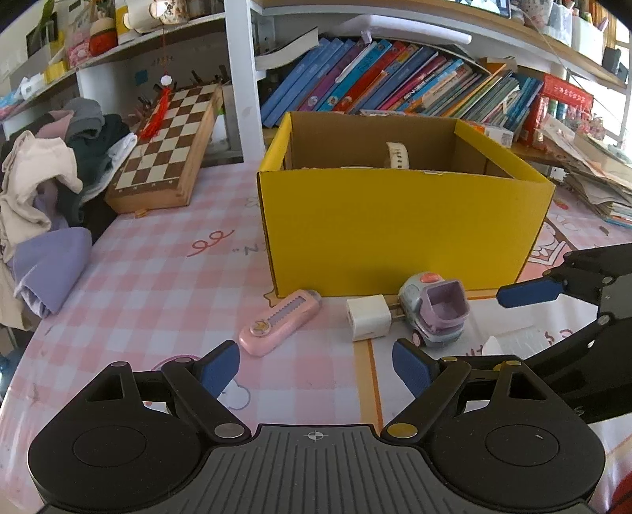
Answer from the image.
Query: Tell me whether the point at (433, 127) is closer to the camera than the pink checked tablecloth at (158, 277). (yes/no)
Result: No
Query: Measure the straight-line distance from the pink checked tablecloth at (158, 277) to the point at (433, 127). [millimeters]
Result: About 388 millimeters
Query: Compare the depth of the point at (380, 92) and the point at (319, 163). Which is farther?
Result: The point at (380, 92)
